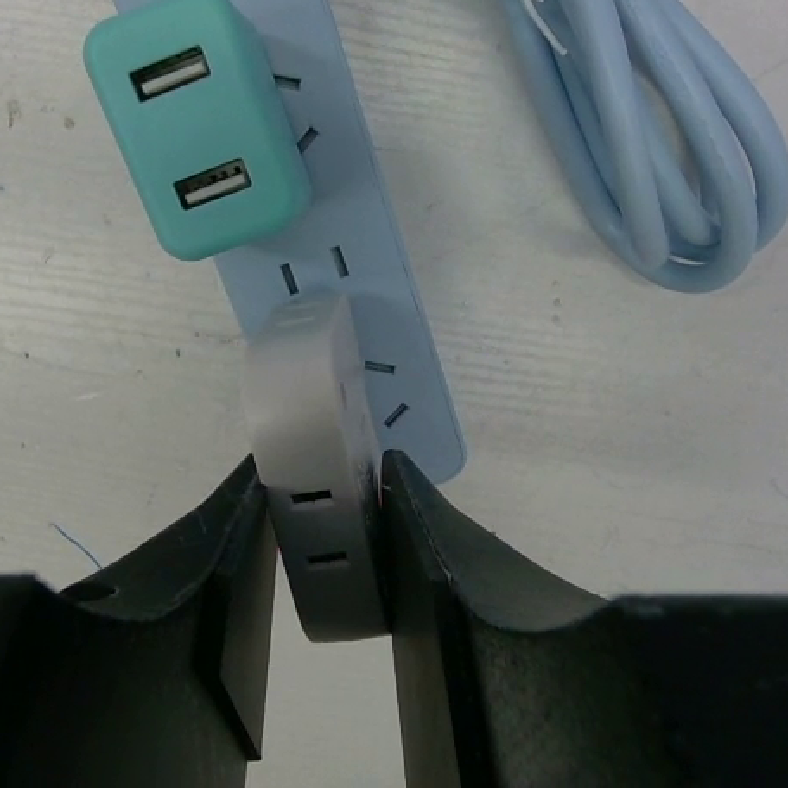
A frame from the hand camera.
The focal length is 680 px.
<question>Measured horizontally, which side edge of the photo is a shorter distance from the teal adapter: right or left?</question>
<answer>Left.</answer>
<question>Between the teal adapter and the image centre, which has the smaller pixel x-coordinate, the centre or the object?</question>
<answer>The object.</answer>
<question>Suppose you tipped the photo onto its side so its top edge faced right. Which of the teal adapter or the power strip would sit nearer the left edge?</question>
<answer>The power strip.</answer>
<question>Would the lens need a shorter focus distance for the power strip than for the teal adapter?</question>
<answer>No.</answer>
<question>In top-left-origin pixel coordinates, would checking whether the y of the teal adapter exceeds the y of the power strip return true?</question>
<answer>No.</answer>
